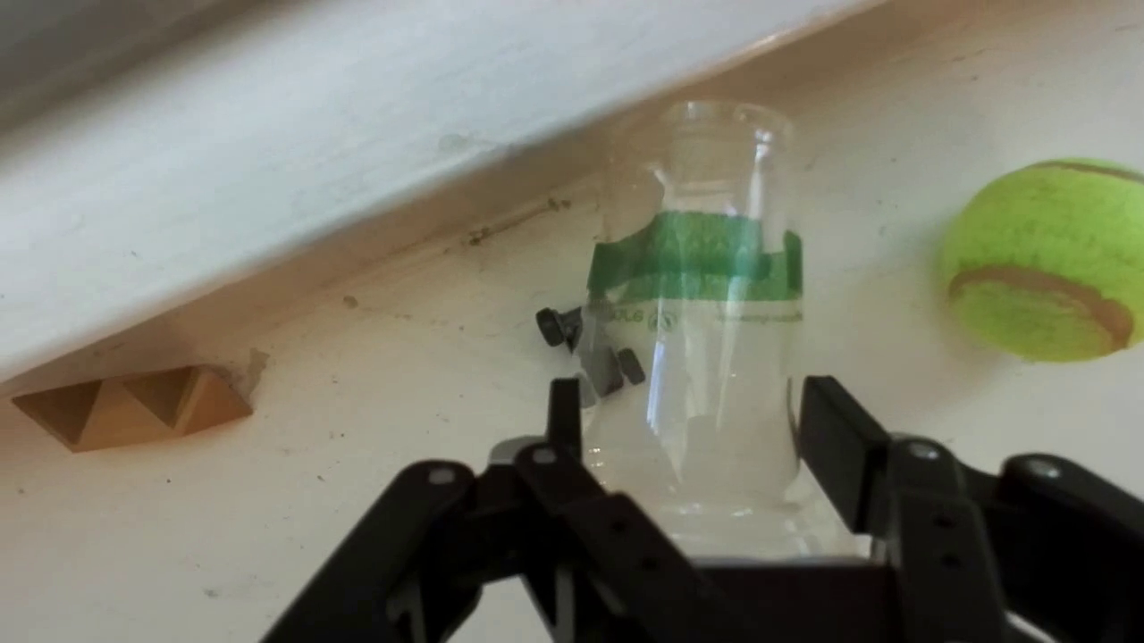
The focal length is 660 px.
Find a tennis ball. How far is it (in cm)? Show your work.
Pixel: (1045, 263)
Endpoints: (1040, 162), (1040, 361)
Size in the image = 361 - 162 = 199 px
Physical size ≈ 5.9 cm
Depth = focal length × physical size / size in the image = 660 × 5.9 / 199 = 19.6 cm
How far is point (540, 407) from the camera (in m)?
0.24
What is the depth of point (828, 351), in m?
0.24
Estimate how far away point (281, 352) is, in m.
0.23
